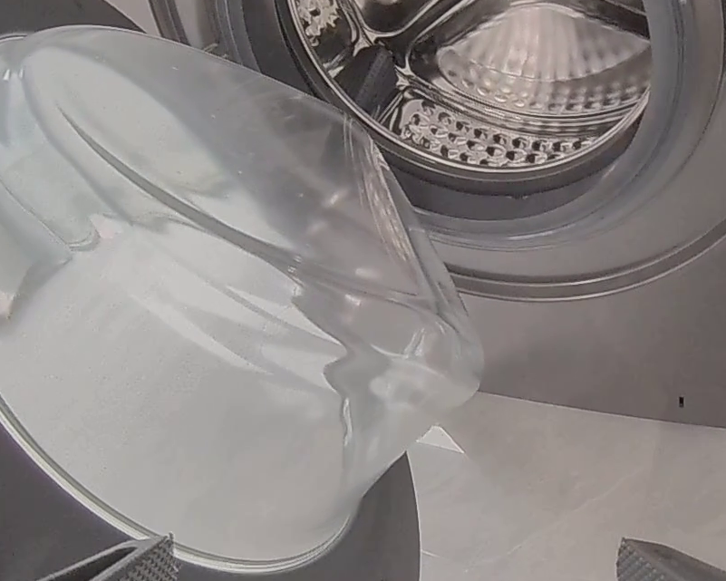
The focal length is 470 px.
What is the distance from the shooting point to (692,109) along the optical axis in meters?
0.225

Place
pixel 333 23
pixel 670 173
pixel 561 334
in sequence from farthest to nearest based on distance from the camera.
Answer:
pixel 333 23 > pixel 561 334 > pixel 670 173

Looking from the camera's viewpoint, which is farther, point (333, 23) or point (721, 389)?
point (333, 23)

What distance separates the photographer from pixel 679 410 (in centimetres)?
44.8

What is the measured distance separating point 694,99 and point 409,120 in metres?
0.413

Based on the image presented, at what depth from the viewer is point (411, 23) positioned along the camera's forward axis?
1.901 ft

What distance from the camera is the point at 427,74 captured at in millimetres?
620

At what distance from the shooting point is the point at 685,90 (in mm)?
220

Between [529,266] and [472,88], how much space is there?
0.298 metres

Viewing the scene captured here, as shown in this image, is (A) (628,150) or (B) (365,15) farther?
(B) (365,15)

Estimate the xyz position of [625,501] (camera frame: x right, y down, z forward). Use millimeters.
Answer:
(299, 240, 464)

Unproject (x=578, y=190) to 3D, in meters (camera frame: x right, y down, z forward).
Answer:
(0.160, -0.075, 0.330)

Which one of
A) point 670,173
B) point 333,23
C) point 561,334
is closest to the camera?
point 670,173

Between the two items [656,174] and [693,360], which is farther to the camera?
[693,360]

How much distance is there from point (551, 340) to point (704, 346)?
153 mm

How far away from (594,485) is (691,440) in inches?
5.01

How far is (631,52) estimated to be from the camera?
46.1 centimetres

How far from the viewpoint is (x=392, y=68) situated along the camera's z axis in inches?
24.41

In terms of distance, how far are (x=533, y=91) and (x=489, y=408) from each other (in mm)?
427

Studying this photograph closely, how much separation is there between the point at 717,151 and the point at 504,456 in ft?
1.531

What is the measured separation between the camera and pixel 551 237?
35.7cm

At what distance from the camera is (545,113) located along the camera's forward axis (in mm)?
503

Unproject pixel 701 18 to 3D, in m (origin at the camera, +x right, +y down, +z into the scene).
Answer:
(0.169, -0.139, 0.186)
